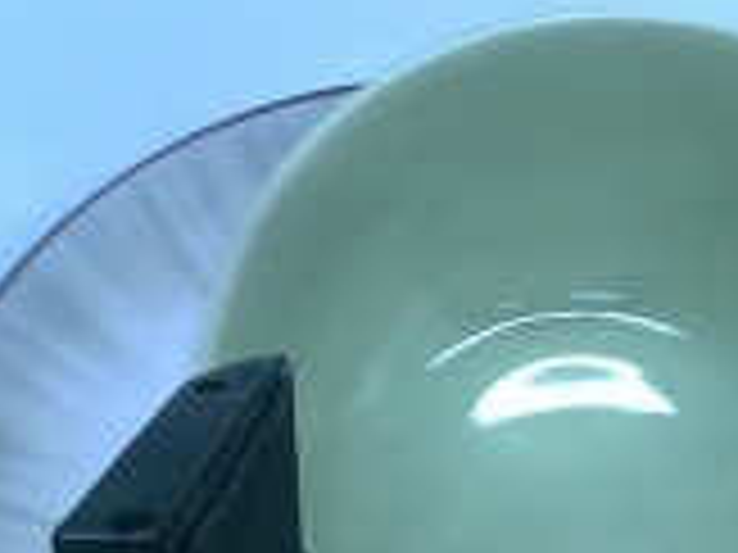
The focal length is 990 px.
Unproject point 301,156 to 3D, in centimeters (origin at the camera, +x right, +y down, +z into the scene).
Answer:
(-0.9, -1.6, 13.9)

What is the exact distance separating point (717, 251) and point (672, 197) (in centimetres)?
1.5

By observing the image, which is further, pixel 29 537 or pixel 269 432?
pixel 29 537

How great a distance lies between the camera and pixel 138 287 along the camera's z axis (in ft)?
0.62

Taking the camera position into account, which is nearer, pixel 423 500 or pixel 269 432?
pixel 269 432

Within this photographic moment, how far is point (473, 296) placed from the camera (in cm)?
17.8

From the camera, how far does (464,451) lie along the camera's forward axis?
0.597ft

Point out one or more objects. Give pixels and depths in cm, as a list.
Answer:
- bowl [654, 469]: 18.0 cm

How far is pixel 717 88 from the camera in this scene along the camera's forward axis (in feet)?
0.49

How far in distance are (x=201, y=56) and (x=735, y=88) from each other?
0.404 feet

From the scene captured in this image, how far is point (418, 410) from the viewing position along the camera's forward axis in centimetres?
18.1

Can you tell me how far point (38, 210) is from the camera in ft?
0.69

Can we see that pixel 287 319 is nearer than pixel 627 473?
Yes

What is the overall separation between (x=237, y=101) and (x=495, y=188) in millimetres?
81

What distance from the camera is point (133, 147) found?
218 mm

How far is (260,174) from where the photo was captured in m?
0.20

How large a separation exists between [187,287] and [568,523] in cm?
8.5

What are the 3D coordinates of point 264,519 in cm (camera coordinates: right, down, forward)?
(-0.9, 2.2, 8.9)
